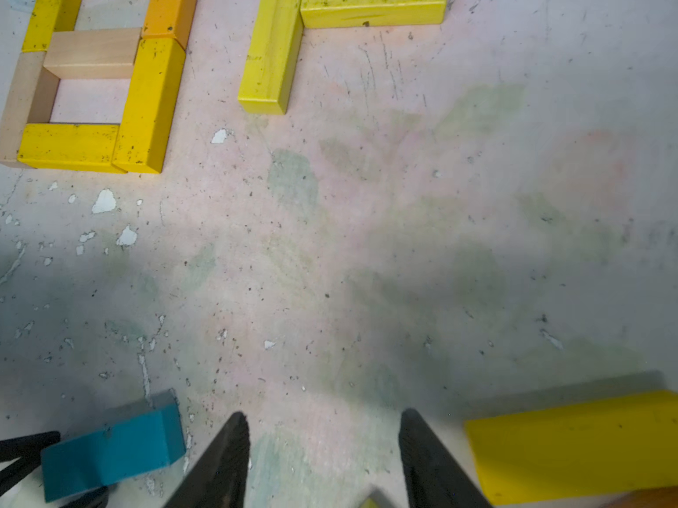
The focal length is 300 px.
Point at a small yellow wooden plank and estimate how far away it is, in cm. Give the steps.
Position in the image: (276, 35)
Edges: (251, 41), (297, 51)
Size in pixels = √((297 - 251)² + (51 - 41)²) = 47 px
True size ≈ 3.2 cm
Distance = focal length × true size / size in pixels = 300 × 3.2 / 47 = 20.4 cm
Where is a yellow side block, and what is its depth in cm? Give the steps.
Position in the image: (63, 147)
Edges: (71, 170), (72, 124)
Size in pixels = √((72 - 71)² + (170 - 124)²) = 46 px
True size ≈ 3.3 cm
Distance = focal length × true size / size in pixels = 300 × 3.3 / 46 = 21.5 cm
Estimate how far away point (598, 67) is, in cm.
16.4
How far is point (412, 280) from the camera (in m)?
0.168
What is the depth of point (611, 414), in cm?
12.8
